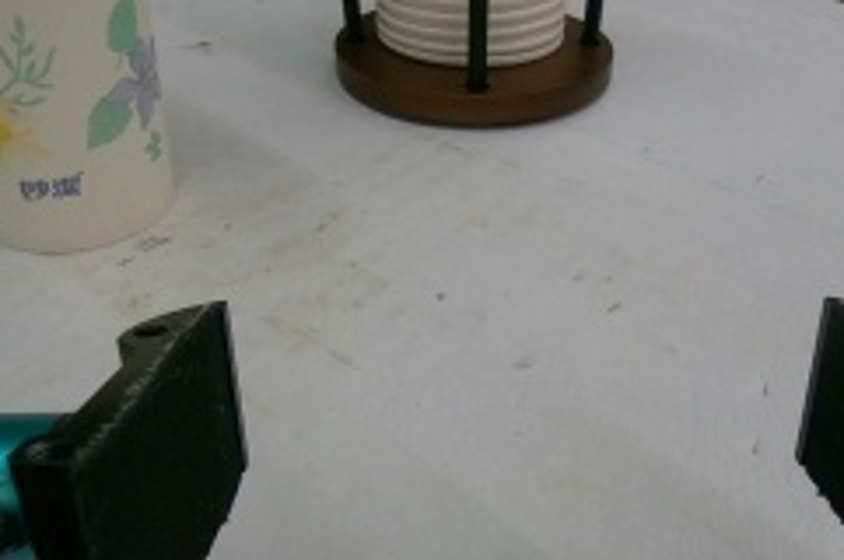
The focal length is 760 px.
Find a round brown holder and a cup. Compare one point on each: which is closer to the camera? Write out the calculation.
Round brown holder: pixel (414, 89), depth ≈ 26.0 cm
Cup: pixel (15, 47), depth ≈ 16.8 cm
Compare the depths: 16.8 < 26.0
Closer to the camera: cup
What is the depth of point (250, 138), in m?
0.254
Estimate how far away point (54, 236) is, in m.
0.202
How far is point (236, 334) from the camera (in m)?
0.182
